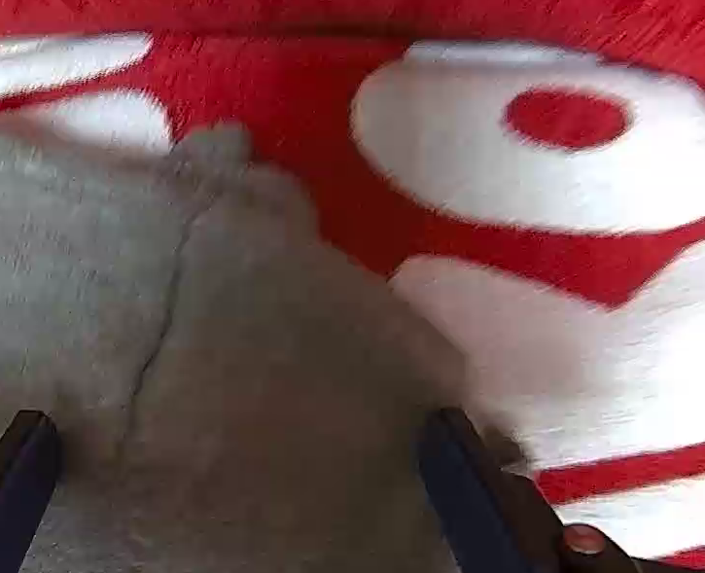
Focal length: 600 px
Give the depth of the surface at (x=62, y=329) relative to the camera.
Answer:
I'd estimate 13.0 centimetres.
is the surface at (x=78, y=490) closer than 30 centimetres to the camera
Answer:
Yep
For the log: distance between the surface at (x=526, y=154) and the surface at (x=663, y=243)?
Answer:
I'd say 5.0 centimetres.
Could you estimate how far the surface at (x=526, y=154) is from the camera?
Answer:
About 16.2 centimetres.
